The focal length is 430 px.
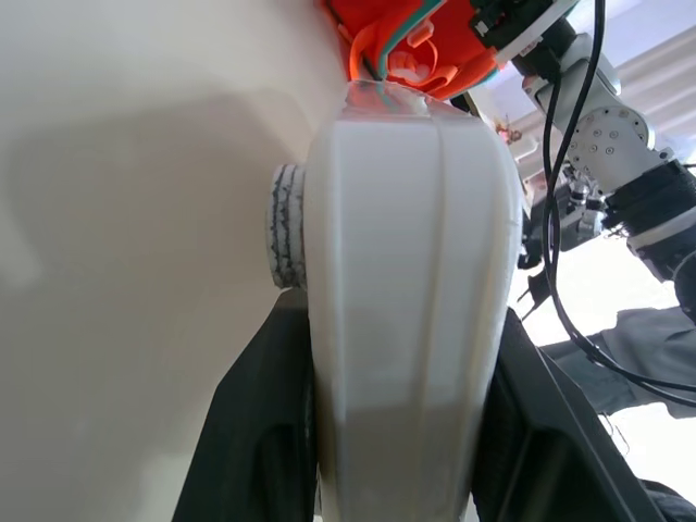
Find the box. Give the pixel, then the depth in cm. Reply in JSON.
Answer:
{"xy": [401, 327], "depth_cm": 5.6}

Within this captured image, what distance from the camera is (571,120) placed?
12.11 inches

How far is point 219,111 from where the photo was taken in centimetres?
16.1

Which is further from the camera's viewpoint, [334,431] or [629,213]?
[629,213]

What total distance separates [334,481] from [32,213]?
89 millimetres

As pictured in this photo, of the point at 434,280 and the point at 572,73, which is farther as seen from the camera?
the point at 572,73

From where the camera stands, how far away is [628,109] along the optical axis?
0.295 m

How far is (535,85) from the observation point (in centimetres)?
32.6

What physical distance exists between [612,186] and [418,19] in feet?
0.588

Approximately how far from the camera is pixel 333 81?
0.268m

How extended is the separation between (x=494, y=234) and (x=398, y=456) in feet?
0.113

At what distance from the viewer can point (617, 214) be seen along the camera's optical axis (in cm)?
30.5

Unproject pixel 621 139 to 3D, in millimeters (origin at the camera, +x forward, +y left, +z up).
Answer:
(297, -191, 86)

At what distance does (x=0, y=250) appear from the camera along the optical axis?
90 mm

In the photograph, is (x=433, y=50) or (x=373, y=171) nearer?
(x=373, y=171)

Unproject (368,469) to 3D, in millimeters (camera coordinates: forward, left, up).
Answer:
(63, -3, -30)

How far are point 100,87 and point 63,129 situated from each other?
0.071ft

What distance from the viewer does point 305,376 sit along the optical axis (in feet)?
0.195
